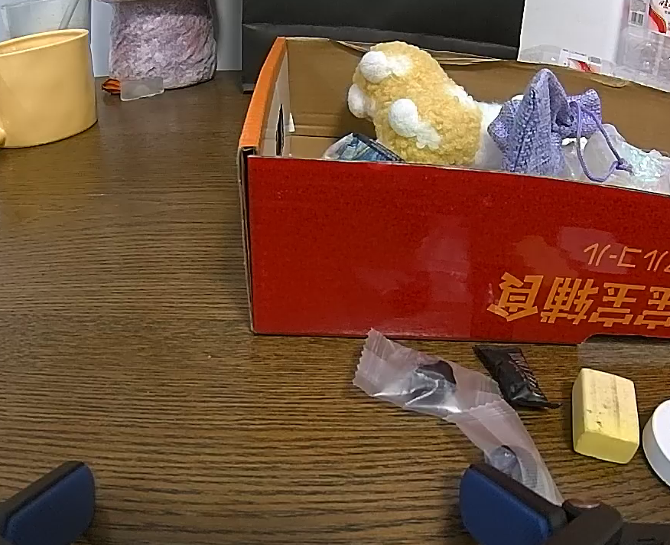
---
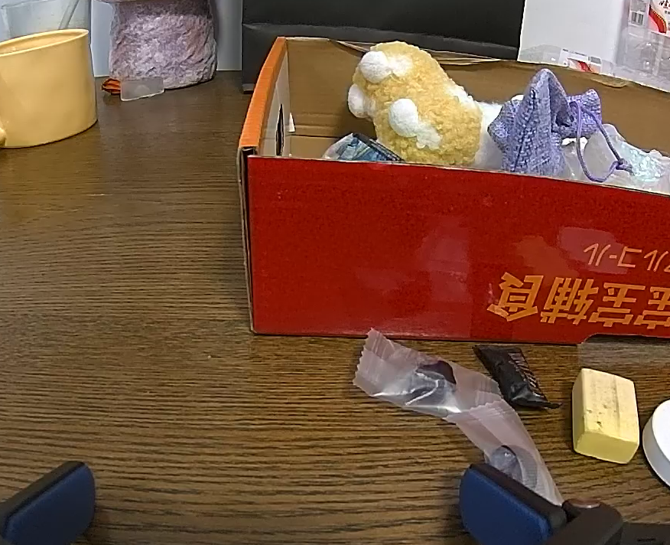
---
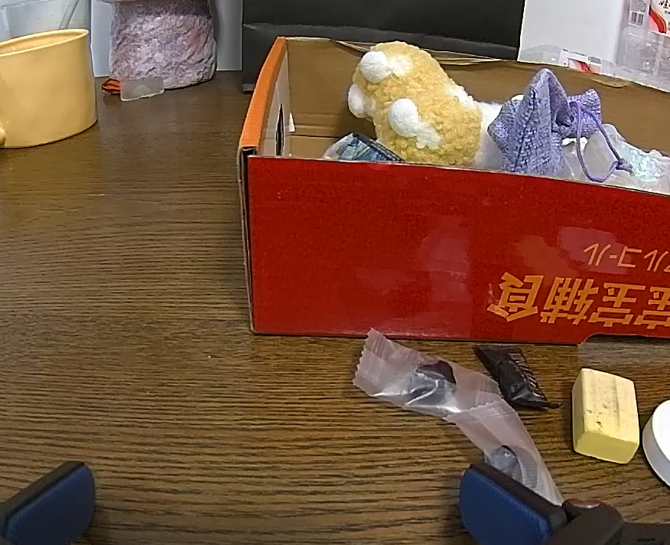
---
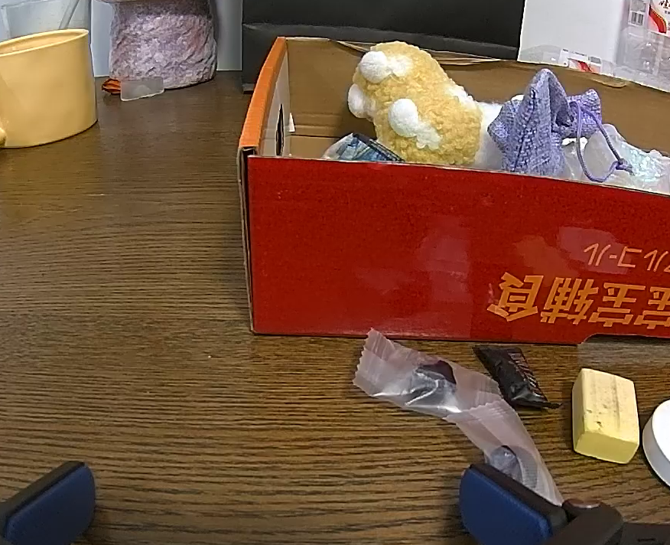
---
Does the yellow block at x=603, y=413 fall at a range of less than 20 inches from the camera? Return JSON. {"value": true}
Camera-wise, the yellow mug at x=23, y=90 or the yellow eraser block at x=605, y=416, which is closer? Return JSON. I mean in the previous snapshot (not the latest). {"value": "yellow eraser block"}
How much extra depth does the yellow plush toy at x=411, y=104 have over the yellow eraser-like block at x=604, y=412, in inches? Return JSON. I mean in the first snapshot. {"value_in": 4.9}
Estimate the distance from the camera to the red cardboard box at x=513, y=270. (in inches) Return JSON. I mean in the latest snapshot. {"value_in": 7.6}
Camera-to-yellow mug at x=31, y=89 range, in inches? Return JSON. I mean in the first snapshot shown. {"value_in": 14.2}
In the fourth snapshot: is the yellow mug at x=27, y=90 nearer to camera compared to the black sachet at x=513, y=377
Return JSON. {"value": false}
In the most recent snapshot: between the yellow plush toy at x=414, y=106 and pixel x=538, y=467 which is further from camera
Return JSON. {"value": "yellow plush toy at x=414, y=106"}
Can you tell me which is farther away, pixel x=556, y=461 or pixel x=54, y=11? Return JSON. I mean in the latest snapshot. {"value": "pixel x=54, y=11"}
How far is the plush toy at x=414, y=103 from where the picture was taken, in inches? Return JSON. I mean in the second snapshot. {"value_in": 11.6}
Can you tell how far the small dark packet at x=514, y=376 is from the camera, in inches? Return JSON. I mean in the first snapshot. {"value_in": 7.6}
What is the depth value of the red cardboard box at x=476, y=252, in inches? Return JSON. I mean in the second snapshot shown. {"value_in": 7.4}
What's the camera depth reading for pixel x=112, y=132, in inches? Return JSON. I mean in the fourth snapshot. {"value_in": 16.0}
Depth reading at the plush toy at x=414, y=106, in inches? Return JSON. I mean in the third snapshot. {"value_in": 11.5}
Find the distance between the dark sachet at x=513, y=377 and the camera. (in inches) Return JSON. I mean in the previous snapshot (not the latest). {"value_in": 7.5}
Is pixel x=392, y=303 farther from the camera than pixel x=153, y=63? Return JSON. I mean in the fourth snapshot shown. {"value": false}
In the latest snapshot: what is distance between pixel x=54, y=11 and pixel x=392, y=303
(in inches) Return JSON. {"value_in": 16.7}
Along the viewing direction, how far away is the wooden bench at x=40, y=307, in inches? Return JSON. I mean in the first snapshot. {"value_in": 8.6}
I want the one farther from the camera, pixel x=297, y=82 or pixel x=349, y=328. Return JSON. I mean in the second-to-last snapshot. {"value": "pixel x=297, y=82"}
